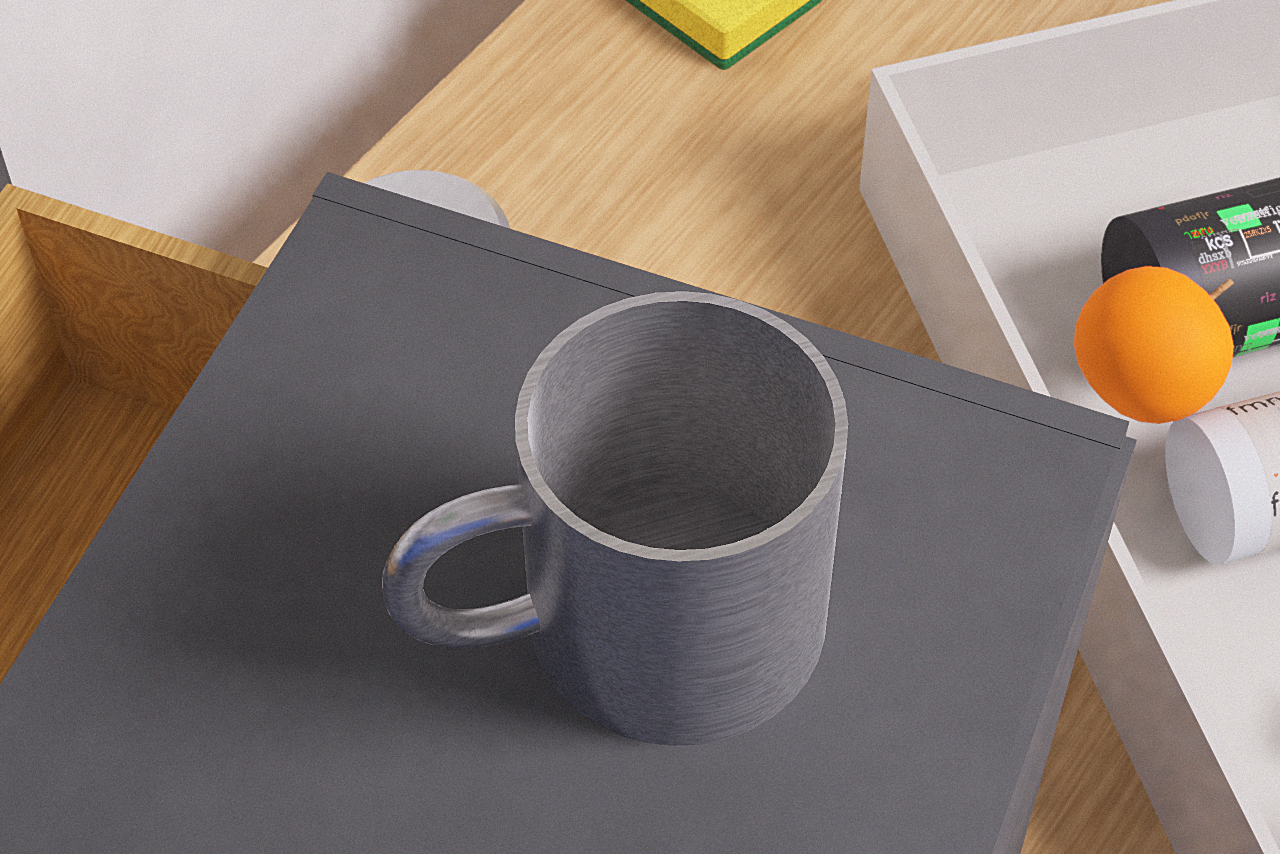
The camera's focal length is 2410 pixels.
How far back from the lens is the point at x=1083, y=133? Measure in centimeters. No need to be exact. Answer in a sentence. By my estimate, the point at x=1083, y=133 is 107 cm from the camera.
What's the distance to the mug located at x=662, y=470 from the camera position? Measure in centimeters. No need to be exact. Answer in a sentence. By my estimate, the mug located at x=662, y=470 is 64 cm from the camera.
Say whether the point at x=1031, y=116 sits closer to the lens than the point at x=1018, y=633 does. No
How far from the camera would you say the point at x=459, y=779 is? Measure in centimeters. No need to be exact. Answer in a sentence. The point at x=459, y=779 is at a depth of 60 cm.
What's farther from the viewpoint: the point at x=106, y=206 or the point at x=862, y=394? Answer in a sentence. Between the point at x=106, y=206 and the point at x=862, y=394, the one lying at greater depth is the point at x=106, y=206.
